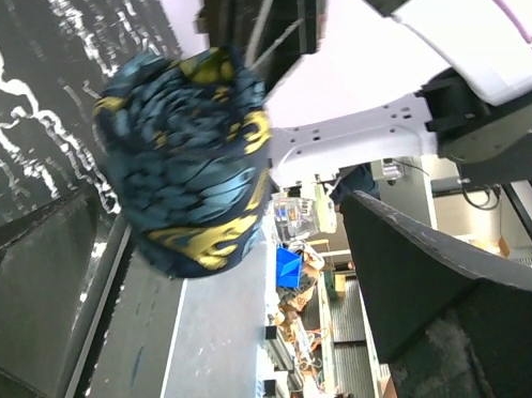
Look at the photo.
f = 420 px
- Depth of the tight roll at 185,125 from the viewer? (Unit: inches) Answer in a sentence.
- Measured from the camera, the tight roll at 185,125 is 6.2 inches away.
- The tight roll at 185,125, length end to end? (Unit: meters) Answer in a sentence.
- End to end, the tight roll at 185,125 spans about 0.088 meters.
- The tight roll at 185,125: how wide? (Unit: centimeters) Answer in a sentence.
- The tight roll at 185,125 measures 5.6 centimeters across.
